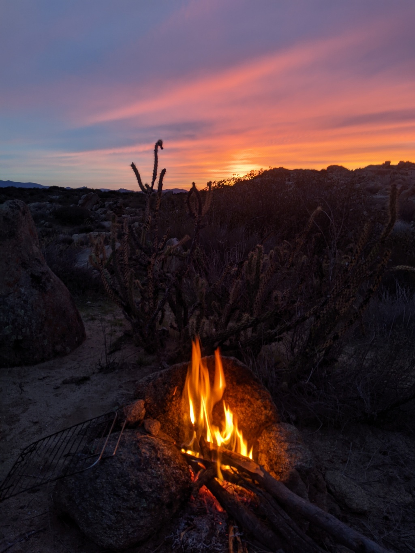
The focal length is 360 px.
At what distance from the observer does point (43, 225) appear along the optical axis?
17406mm

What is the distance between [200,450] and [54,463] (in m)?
0.99

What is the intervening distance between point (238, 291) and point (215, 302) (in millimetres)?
405

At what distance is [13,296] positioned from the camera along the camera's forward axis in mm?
3783

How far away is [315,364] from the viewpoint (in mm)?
2918

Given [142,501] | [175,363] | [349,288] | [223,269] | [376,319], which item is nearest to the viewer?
[142,501]

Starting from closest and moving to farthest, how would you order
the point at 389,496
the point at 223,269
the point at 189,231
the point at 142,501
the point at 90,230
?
the point at 142,501 < the point at 389,496 < the point at 223,269 < the point at 189,231 < the point at 90,230

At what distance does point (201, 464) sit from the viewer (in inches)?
79.5

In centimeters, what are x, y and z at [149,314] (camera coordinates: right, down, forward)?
(-62, 41, 385)

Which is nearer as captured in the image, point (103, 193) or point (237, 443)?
point (237, 443)

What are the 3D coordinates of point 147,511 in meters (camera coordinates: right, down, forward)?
(-0.29, 1.14, 1.75)

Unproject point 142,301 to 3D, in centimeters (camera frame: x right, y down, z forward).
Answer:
(-70, 27, 390)

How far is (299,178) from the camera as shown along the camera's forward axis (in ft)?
37.0

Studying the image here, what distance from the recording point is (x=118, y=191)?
44.4 metres

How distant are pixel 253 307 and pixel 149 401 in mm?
1292

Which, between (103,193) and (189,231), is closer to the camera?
(189,231)

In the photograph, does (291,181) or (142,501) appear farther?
(291,181)

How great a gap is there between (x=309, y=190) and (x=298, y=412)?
8.20m

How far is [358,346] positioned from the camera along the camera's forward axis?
11.4 feet

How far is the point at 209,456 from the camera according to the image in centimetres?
206

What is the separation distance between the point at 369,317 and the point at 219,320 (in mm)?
2335

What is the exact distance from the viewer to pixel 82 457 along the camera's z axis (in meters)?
1.95

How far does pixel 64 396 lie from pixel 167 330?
136cm
